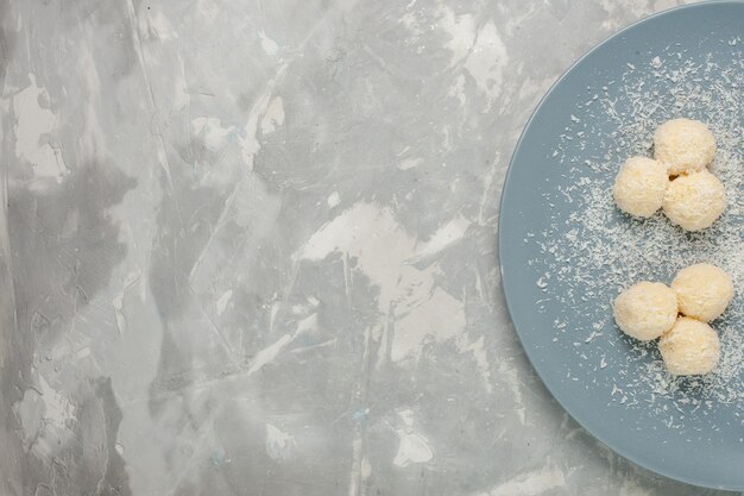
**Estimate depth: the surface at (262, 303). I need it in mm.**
It's roughly 640 mm from the lens.

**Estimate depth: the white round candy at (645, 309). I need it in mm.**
It's roughly 561 mm from the lens.

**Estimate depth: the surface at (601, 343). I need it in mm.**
It's roughly 589 mm from the lens.

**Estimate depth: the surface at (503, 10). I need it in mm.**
It's roughly 616 mm from the lens.

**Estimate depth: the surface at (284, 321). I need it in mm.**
It's roughly 640 mm from the lens.

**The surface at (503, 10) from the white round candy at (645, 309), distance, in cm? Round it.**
approx 18 cm

